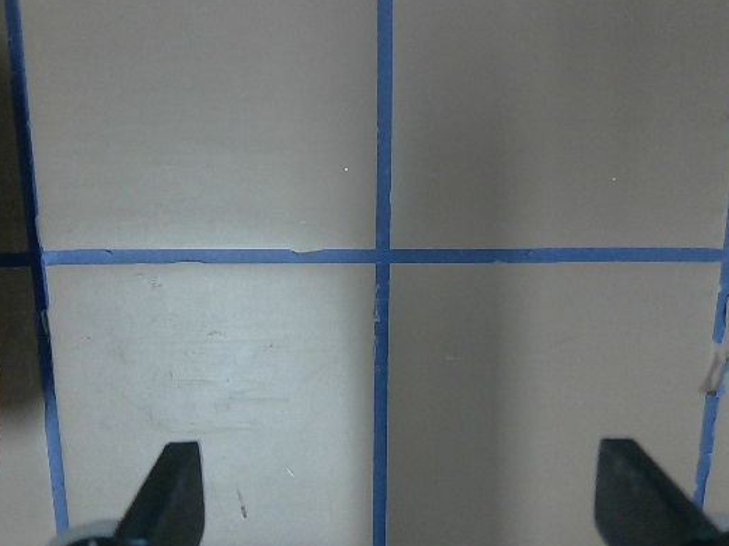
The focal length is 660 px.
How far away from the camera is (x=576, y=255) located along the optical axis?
18.03 inches

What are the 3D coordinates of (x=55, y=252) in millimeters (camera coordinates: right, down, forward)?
(-215, -14, 451)

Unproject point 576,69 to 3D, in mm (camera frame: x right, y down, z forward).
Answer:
(139, -133, 437)

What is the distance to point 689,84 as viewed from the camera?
44.0 centimetres

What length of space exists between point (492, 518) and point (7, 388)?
1.216ft

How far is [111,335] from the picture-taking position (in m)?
0.462

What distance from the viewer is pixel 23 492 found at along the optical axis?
1.579 ft

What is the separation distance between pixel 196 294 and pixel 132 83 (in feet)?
0.482

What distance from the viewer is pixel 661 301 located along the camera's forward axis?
1.523ft

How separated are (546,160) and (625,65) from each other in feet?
0.257

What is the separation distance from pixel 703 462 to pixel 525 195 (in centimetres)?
24.2

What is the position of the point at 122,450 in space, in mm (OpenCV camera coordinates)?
(-179, 131, 477)

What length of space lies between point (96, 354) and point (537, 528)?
35.2 cm

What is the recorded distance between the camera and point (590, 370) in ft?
1.548

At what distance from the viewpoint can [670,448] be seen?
48.3cm

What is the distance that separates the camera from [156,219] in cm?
44.9

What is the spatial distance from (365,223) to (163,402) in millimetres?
196

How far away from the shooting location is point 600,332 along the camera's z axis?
467 mm
